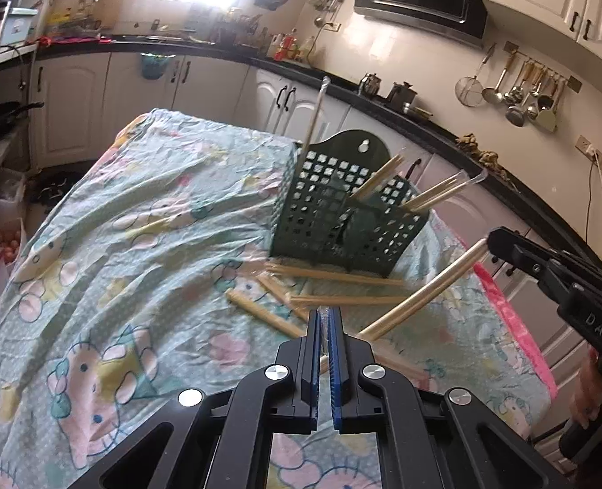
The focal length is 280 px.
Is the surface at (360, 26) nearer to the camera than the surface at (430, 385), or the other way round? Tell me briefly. The surface at (430, 385).
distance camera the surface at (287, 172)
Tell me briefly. About 309 mm from the camera.
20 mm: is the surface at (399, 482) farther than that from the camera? yes
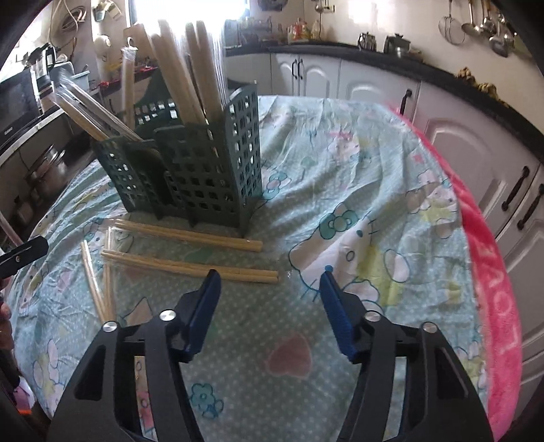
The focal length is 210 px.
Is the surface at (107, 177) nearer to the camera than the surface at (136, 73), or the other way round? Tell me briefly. The surface at (107, 177).
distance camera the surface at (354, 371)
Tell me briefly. About 107 mm from the camera.
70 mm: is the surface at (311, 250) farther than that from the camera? yes
